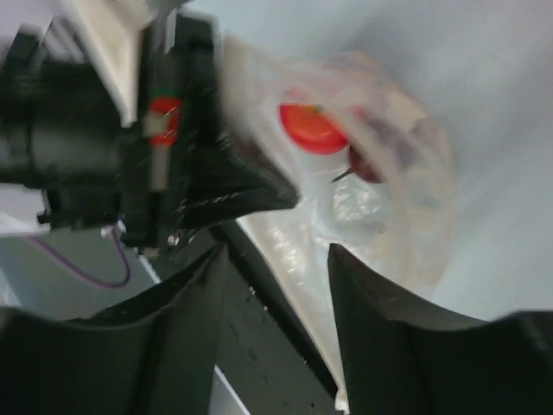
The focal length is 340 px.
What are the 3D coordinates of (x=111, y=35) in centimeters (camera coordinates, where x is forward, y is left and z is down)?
(9.9, 5.0, -5.0)

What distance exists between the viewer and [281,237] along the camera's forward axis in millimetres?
407

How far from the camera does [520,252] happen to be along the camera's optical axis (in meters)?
0.301

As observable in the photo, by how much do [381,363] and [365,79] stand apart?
0.322m

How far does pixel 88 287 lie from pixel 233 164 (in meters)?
0.521

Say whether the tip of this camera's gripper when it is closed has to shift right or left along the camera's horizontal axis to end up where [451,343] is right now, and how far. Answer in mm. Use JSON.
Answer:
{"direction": "right", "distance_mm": 24}

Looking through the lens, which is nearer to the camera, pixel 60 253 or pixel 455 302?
pixel 455 302

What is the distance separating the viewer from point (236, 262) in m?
0.439

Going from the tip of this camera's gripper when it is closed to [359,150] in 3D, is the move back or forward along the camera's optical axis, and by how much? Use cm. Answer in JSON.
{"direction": "forward", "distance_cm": 17.7}

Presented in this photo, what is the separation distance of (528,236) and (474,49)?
0.172 meters

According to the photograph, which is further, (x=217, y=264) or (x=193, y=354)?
(x=217, y=264)

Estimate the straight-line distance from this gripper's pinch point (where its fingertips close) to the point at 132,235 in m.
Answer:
0.073

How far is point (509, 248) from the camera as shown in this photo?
30.5 centimetres

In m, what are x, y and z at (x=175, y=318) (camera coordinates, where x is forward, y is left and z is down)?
(0.074, 0.023, 0.025)

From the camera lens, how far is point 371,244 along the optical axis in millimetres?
360

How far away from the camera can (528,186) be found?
0.292 m

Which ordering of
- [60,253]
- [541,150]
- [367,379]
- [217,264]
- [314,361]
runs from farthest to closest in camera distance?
[60,253] → [314,361] → [541,150] → [217,264] → [367,379]

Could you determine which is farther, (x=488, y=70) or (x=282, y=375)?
(x=282, y=375)

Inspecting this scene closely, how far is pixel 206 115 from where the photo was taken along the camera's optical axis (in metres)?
0.136

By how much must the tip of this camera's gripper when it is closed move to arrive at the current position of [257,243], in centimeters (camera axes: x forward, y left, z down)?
(27.3, 2.7, 2.9)

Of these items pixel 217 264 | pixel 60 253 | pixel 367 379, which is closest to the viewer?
pixel 367 379

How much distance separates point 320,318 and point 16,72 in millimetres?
357

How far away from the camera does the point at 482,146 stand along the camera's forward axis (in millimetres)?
303

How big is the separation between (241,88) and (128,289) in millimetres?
460

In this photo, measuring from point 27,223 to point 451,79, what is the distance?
0.424 metres

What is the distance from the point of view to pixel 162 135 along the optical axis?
0.410 ft

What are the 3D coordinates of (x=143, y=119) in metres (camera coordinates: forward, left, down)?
(0.118, 0.047, -0.030)
